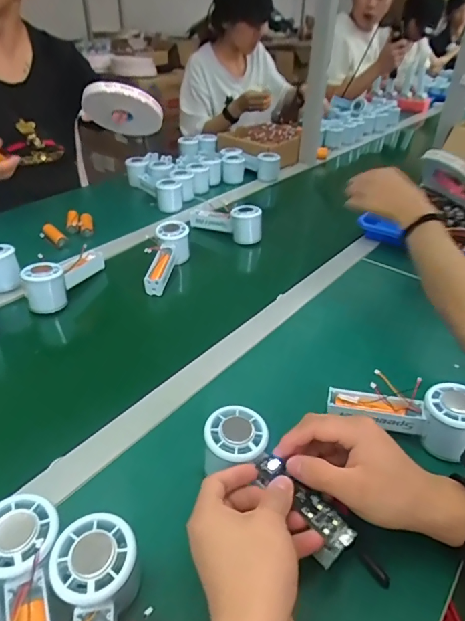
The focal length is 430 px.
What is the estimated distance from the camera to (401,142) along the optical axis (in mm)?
1949

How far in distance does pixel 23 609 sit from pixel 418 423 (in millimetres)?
371

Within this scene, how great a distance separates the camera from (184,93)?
1.430 meters

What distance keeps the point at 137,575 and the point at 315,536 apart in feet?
0.472

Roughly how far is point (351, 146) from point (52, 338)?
1.165 metres

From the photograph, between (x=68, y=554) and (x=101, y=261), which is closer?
(x=68, y=554)

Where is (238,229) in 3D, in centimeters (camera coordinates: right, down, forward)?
(1.2, -15.4, 81.1)

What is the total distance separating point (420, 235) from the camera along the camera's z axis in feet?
1.788

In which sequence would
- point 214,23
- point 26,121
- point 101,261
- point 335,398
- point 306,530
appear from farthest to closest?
point 214,23, point 26,121, point 101,261, point 335,398, point 306,530

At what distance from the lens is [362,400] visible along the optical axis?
45.9 cm

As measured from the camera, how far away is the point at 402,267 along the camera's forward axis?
2.470 ft

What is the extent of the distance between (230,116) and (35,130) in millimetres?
625

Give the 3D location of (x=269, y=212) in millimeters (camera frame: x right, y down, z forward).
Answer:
(104, -275, 1203)

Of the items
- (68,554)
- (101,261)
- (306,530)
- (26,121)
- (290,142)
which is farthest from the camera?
(290,142)

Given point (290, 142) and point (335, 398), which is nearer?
point (335, 398)

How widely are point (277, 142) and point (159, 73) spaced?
0.945 meters

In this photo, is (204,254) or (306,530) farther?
(204,254)

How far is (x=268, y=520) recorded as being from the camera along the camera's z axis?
0.291m

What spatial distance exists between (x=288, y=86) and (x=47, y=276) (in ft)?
4.131

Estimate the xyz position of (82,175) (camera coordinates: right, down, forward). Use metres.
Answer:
(-0.357, -0.321, 1.021)

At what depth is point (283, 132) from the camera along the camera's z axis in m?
1.186

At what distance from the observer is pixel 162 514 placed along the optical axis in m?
0.394

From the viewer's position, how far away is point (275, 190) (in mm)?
1148
